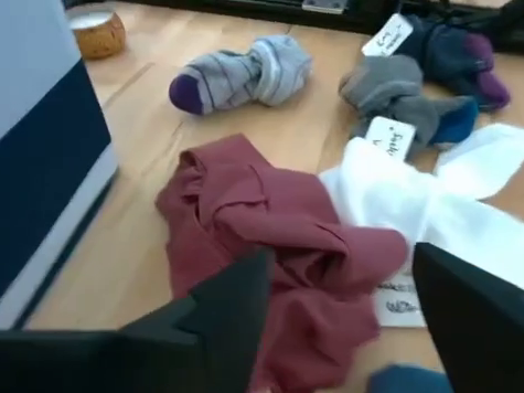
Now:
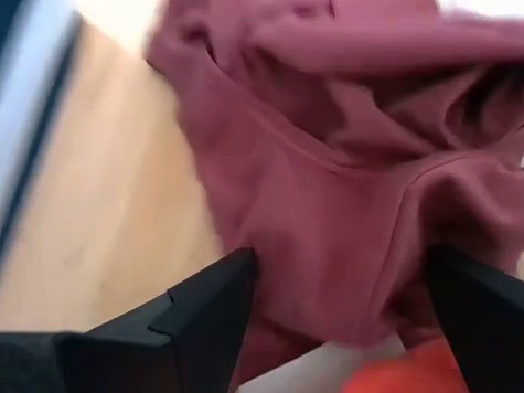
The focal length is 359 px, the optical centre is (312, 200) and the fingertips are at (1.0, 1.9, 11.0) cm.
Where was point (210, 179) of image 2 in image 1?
[181, 288]
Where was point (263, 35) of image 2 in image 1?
[227, 217]
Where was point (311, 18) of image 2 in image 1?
[254, 208]
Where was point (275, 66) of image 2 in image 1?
[232, 233]
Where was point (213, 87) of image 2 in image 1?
[195, 236]
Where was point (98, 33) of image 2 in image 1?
[129, 181]
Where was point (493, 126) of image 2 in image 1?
[328, 280]
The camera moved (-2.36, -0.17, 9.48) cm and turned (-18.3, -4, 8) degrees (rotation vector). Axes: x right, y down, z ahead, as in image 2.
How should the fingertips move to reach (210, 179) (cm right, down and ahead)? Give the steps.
In image 1: (181, 288)
Lens distortion: small
Corrected for the turn = (181, 288) rotated by (18.3, 4, -8) degrees = (217, 186)
Parallax in x = 217 - 210 = 7 px, too small to triangulate
Depth by eye ≈ 13.1 cm
Right of the camera = (x - centre x) × depth / focal length = (210 - 312) × 13.1 / 359 = -3.7 cm
Down from the camera = (y - centre y) × depth / focal length = (179 - 200) × 13.1 / 359 = -0.8 cm
Offset = (right, down, depth) - fingertips = (-3.7, -0.8, 13.1) - (1.0, 1.9, 11.0) = (-4.7, -2.7, 2.1) cm
Is that point where the fingertips would close? no
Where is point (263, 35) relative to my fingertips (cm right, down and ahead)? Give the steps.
In image 1: (227, 217)
Lens distortion: small
Corrected for the turn = (227, 217) rotated by (18.3, 4, -8) degrees = (246, 111)
Parallax in y = 111 - 35 = 76 px
Pixels from centre = 111 - 200 = -89 px
Depth = (focal length × move down - pixels from centre × move ahead) / parallax = (359 × (-0.17) - (-89) × 9.48) / 76 = (-61.03 - (-843.72)) / 76 = 782.69 / 76 = 10.3 cm
Right of the camera = (x - centre x) × depth / focal length = (263 - 312) × 10.3 / 359 = -1.4 cm
Down from the camera = (y - centre y) × depth / focal length = (35 - 200) × 10.3 / 359 = -4.7 cm
Offset = (right, down, depth) - fingertips = (-1.4, -4.7, 10.3) - (1.0, 1.9, 11.0) = (-2.4, -6.6, -0.7) cm
Is that point where the fingertips would close? no
